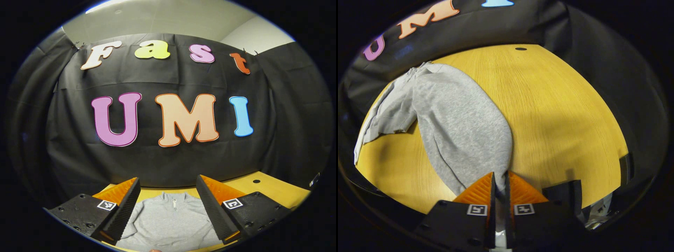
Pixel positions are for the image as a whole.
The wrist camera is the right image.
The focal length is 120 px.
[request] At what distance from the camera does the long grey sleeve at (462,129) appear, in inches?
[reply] roughly 7.5 in
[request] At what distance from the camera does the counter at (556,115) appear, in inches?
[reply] roughly 8.1 in
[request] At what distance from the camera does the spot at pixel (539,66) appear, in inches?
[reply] roughly 12.1 in
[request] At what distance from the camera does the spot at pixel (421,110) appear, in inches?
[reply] roughly 8.1 in
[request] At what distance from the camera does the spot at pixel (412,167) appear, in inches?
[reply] roughly 6.1 in
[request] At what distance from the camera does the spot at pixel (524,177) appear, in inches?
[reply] roughly 6.0 in
